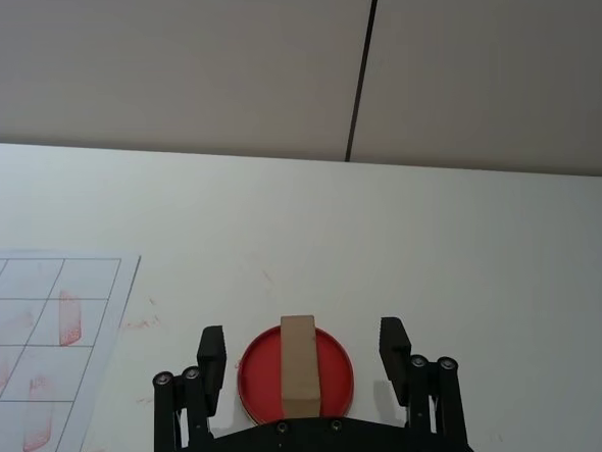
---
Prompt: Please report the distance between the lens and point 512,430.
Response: 9.4 inches

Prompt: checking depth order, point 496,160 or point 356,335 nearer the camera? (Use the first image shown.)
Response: point 356,335

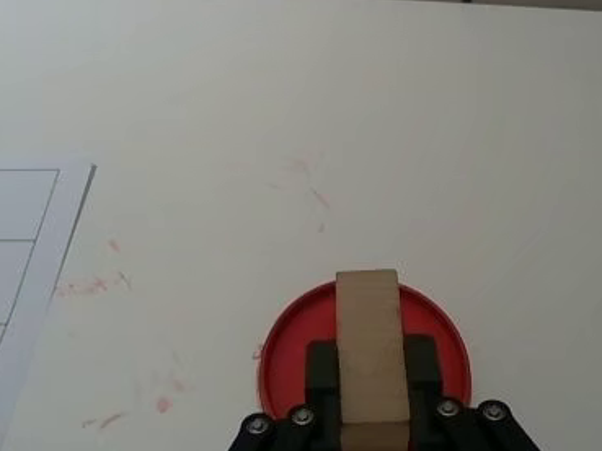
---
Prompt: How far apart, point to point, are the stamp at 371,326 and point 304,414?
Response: 1.2 inches

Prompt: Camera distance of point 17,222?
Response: 10.4 inches

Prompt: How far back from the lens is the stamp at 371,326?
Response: 6.7 inches

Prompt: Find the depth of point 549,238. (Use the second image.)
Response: 10.1 inches

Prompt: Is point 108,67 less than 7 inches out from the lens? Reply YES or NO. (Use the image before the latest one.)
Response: NO

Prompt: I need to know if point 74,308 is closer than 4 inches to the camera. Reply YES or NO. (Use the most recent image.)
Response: NO

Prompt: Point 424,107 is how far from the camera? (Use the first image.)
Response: 14.8 inches

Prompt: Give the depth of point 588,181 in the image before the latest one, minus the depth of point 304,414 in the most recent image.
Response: 10.4 inches

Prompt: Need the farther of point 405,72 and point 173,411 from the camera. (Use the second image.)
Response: point 405,72

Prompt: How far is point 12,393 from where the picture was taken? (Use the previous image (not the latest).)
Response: 9.1 inches

